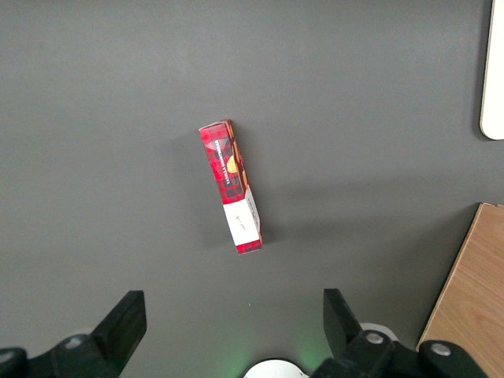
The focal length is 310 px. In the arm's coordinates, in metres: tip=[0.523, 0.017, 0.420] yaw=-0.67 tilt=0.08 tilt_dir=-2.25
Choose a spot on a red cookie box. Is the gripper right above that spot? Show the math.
Red cookie box: at (231, 186)
Going straight down, the gripper lands at: (246, 166)
Error right in the picture: about -0.022 m
Error up in the picture: about -0.015 m
Picture right, in the arm's axes = (cos(yaw), sin(yaw)) = (cos(-0.67), sin(-0.67)) = (0.784, -0.621)
Picture up, in the arm's axes = (-sin(yaw), cos(yaw)) = (0.621, 0.784)
Move = error right * picture right + error up * picture up = -0.022 * (0.784, -0.621) + (-0.015) * (0.621, 0.784) = (-0.027, 0.002) m
New position = tip + move = (0.523, 0.017) + (-0.027, 0.002) = (0.496, 0.019) m
Length of the move = sqrt((-0.027)^2 + 0.002^2) = 0.027 m
Lined up (within 0.02 m)? 0.027 >= 0.02, so no
